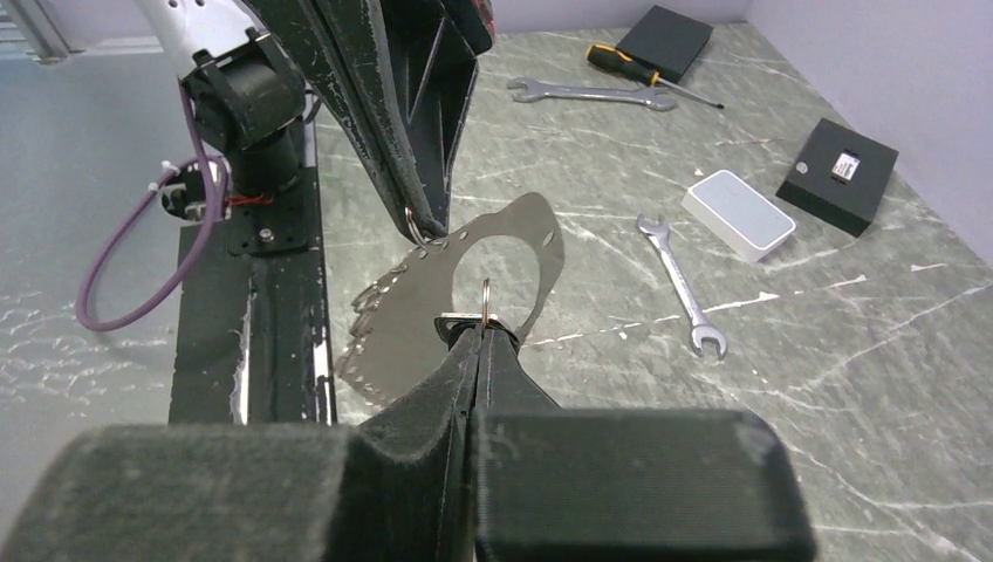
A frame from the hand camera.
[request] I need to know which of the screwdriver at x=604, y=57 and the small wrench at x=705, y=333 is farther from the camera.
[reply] The screwdriver
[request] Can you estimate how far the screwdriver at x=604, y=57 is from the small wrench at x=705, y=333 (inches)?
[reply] Around 16.7 in
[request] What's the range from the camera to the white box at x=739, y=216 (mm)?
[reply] Around 540 mm
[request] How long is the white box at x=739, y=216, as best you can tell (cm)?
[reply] Around 10.5 cm
